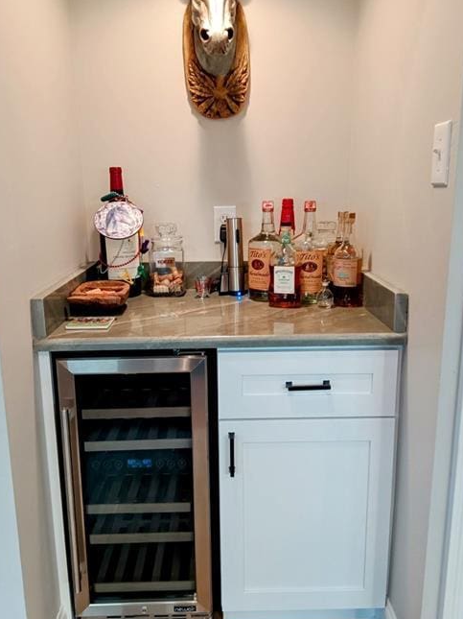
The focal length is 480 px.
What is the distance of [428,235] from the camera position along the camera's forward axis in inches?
42.5

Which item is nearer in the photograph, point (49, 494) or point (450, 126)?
point (450, 126)

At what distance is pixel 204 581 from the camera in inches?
55.0

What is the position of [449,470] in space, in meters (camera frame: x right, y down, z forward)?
(0.49, 0.36, 1.08)

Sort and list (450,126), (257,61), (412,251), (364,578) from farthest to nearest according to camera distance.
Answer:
(257,61), (364,578), (412,251), (450,126)

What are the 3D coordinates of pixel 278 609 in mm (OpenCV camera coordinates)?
(139, 888, 1423)

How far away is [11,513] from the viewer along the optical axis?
1096 millimetres

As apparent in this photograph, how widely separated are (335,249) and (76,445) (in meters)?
1.00

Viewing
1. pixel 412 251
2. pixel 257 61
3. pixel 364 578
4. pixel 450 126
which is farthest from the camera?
pixel 257 61

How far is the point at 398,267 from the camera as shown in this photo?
1279mm

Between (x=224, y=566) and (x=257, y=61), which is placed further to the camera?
(x=257, y=61)

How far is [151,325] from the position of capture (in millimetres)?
1338

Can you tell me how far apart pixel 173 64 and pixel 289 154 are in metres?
0.51

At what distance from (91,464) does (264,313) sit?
0.66m

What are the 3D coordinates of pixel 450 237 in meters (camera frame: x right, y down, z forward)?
(0.45, -0.15, 0.98)

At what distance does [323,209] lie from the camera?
1764 mm

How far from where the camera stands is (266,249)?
62.9 inches

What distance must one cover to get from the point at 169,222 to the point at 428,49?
1012mm

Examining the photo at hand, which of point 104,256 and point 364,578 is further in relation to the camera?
point 104,256

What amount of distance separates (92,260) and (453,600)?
1.51 m

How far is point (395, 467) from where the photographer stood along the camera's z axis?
1.33m

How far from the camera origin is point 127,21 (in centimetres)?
162

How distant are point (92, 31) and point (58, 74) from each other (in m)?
0.26
